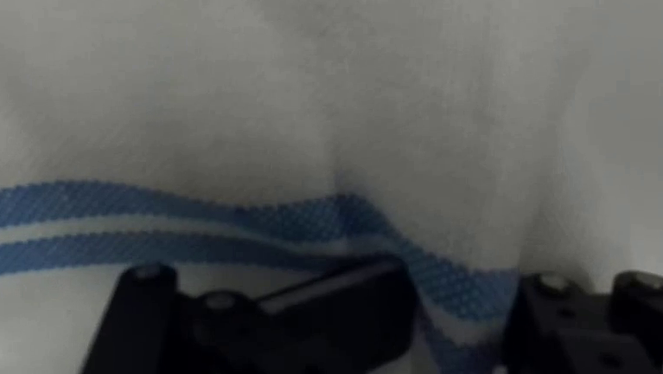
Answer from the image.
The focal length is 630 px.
Question: which is nearer, the point at (357, 153) or the point at (298, 290)
Answer: the point at (298, 290)

Question: In this photo, does the point at (450, 269) lie less than 90 mm from the point the shot was taken from? (Y/N)
Answer: N

Question: I'd like the distance from the camera to the point at (66, 248). [mm]
Answer: about 159 mm

